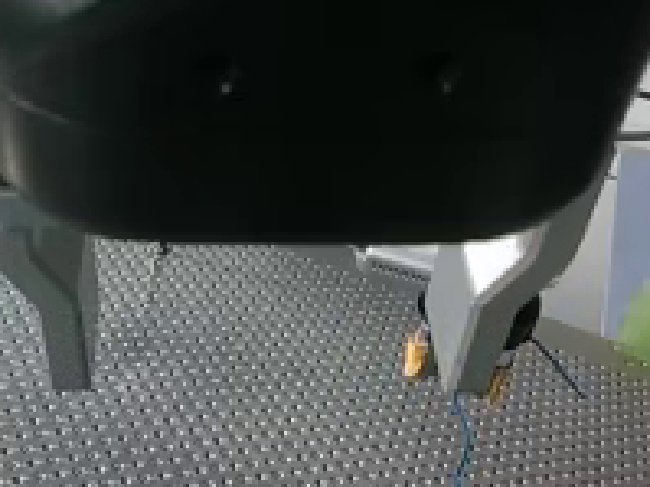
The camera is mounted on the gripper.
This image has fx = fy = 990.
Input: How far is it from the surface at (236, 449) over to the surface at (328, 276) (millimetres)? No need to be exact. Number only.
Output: 321
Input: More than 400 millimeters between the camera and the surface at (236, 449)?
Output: yes
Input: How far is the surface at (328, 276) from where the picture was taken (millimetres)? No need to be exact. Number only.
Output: 1006
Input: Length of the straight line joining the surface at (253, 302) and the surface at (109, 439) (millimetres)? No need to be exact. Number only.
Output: 264
